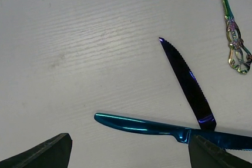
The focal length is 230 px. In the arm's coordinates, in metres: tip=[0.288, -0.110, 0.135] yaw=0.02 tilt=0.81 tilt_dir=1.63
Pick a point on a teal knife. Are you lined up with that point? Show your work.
Teal knife: at (140, 126)
Spot straight below the gripper: (137, 120)
Error right in the image ≈ 0.003 m
Error up in the image ≈ -0.006 m
Image right, in the arm's axes = (cos(yaw), sin(yaw)) = (cos(0.02), sin(0.02)) = (1.000, 0.020)
Image up, in the arm's axes = (-sin(yaw), cos(yaw)) = (-0.020, 1.000)
Move = error right · image right + error up · image up = 0.003 · (1.000, 0.020) + (-0.006) · (-0.020, 1.000) = (0.003, -0.006) m
Target = tip + move = (0.288, -0.110) + (0.003, -0.006) = (0.291, -0.116) m
Distance to move = √(0.003² + (-0.006)²) = 0.007 m
Lined up (within 0.02 m)? 0.007 < 0.02, so yes
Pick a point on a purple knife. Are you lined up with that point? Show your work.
Purple knife: at (187, 83)
Spot straight below the gripper: (137, 120)
Error right in the image ≈ 0.056 m
Error up in the image ≈ 0.043 m
Image right, in the arm's axes = (cos(yaw), sin(yaw)) = (cos(0.02), sin(0.02)) = (1.000, 0.020)
Image up, in the arm's axes = (-sin(yaw), cos(yaw)) = (-0.020, 1.000)
Move = error right · image right + error up · image up = 0.056 · (1.000, 0.020) + 0.043 · (-0.020, 1.000) = (0.055, 0.044) m
Target = tip + move = (0.288, -0.110) + (0.055, 0.044) = (0.343, -0.066) m
Distance to move = √(0.055² + 0.044²) = 0.070 m
Lined up (within 0.02 m)? 0.070 ≥ 0.02, so no
